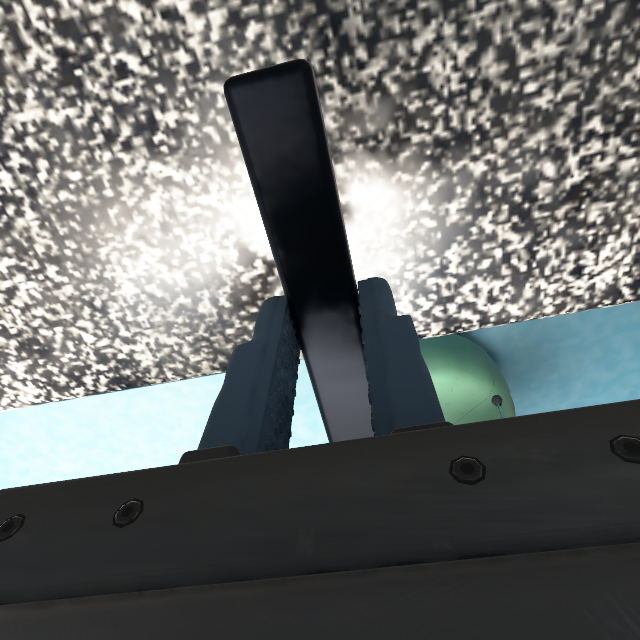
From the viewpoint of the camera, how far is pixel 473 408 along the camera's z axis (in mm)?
1158

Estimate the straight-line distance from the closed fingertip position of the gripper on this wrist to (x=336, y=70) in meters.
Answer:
0.20

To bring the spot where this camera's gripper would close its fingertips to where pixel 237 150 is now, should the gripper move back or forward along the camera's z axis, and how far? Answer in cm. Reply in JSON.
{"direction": "forward", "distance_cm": 14.9}

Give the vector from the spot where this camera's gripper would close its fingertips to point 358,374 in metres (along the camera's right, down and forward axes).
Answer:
(0.011, 0.023, 0.000)

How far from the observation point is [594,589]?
0.04 m

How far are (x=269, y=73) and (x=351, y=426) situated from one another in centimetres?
12.4

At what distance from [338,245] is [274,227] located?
2.0cm

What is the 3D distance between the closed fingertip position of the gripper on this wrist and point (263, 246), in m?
0.20

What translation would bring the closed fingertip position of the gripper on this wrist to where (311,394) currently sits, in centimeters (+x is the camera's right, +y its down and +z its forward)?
(-3.2, 25.9, 127.5)

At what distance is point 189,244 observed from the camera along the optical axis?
1.111 feet

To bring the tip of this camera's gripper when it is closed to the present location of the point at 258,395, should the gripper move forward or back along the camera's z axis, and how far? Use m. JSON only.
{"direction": "back", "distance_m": 0.050}

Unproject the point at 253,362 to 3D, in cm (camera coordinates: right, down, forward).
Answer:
(-1.8, 1.2, 11.4)

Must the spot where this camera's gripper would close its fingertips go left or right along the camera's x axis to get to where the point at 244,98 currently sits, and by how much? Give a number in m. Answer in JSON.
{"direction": "left", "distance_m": 0.023}

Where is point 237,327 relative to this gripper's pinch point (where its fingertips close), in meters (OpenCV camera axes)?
(-0.078, 0.010, 0.225)

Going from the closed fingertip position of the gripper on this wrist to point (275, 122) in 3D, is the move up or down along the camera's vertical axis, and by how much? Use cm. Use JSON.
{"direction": "up", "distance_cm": 4.9}

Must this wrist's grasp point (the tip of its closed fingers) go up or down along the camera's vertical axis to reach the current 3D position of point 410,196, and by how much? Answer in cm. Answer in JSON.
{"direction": "up", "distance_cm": 9.0}

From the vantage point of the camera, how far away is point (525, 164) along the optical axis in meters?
0.30

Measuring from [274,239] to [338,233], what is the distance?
20 mm

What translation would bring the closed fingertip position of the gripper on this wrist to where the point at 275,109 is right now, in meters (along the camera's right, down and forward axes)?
(-0.015, -0.052, -0.044)

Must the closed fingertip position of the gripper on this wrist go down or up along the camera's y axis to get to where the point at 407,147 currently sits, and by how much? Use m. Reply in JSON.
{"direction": "up", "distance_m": 0.120}
